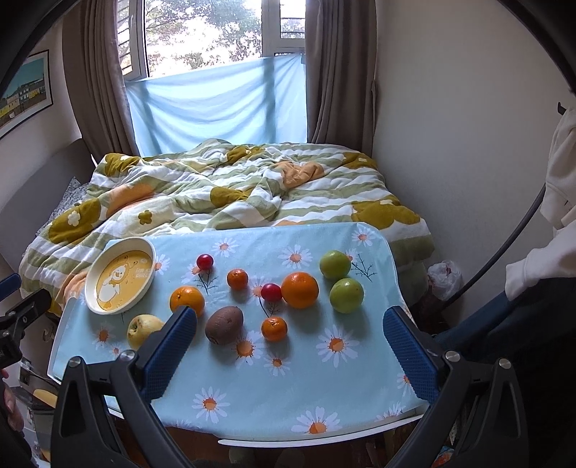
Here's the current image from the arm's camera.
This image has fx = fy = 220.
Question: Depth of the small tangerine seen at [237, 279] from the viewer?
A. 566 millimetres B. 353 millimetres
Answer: B

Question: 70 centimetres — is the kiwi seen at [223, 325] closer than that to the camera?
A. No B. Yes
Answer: B

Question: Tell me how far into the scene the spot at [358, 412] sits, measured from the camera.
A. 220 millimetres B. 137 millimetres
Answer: A

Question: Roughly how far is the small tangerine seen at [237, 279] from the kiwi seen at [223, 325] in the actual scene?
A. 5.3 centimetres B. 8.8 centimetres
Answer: B

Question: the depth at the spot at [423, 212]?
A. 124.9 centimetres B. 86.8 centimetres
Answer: B

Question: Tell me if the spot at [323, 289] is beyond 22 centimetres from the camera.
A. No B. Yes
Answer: B

